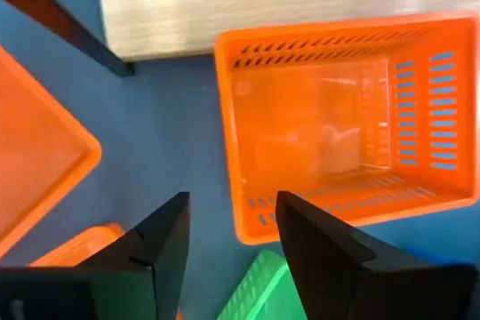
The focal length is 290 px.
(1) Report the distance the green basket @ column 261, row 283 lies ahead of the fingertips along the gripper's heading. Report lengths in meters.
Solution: The green basket @ column 261, row 283: 0.044 m.
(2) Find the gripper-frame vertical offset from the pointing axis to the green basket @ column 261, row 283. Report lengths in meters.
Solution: Move the gripper 0.077 m down.
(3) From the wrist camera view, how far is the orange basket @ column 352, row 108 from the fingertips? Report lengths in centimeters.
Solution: Looks like 15.0 cm.
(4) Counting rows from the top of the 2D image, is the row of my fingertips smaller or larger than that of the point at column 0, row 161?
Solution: The row number is larger for the fingertips.
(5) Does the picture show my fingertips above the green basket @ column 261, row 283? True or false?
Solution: True.
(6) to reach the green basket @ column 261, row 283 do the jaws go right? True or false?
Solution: True.
